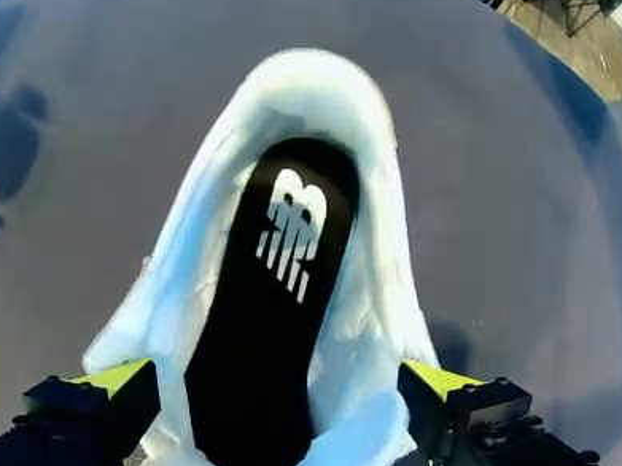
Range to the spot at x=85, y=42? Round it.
21cm
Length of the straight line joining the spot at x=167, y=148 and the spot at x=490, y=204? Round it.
23cm
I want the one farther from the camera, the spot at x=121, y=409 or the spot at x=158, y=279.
The spot at x=158, y=279
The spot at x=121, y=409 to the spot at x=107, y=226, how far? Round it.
16cm
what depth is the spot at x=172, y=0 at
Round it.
22cm
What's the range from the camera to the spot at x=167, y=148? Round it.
21cm
